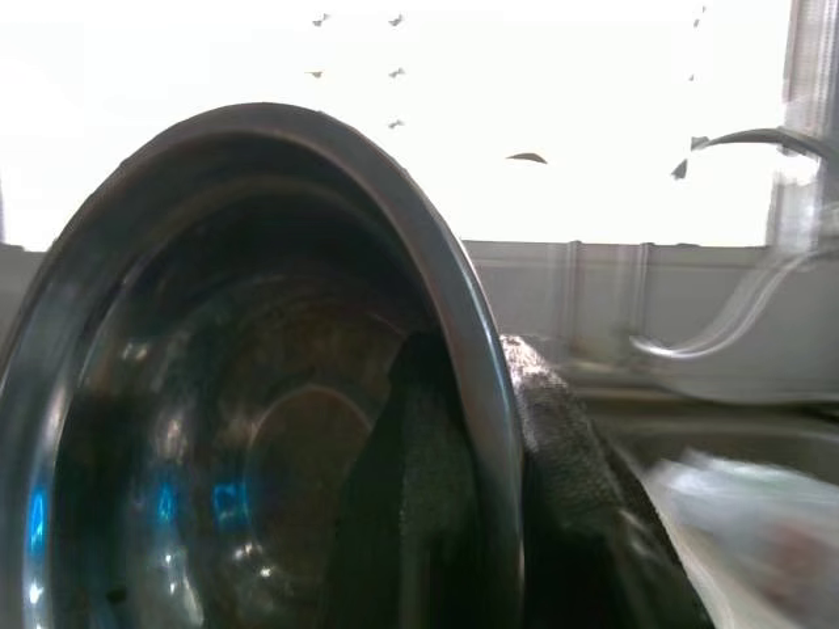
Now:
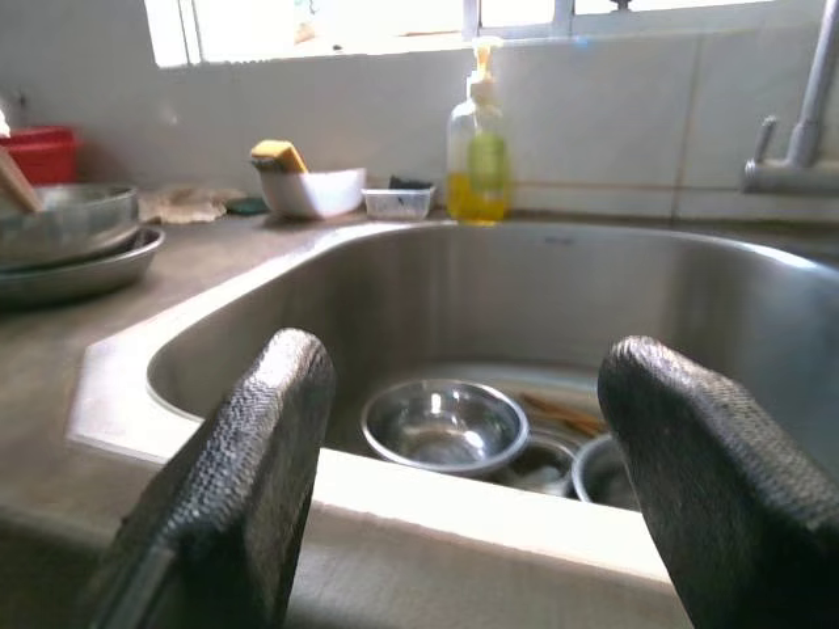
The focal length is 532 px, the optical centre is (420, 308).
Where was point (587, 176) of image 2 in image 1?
hidden
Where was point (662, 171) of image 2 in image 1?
hidden
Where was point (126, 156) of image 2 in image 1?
out of view
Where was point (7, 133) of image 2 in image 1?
out of view
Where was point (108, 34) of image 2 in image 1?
out of view
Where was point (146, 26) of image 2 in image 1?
out of view
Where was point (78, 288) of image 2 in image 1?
out of view
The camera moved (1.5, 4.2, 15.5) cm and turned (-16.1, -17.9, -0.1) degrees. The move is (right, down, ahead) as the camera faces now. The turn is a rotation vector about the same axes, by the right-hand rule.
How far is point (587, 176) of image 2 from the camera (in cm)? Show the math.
In image 1: hidden, so can't triangulate
Depth by eye ≈ 61.6 cm
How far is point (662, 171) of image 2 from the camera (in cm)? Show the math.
In image 1: hidden, so can't triangulate
Depth by eye ≈ 59.0 cm
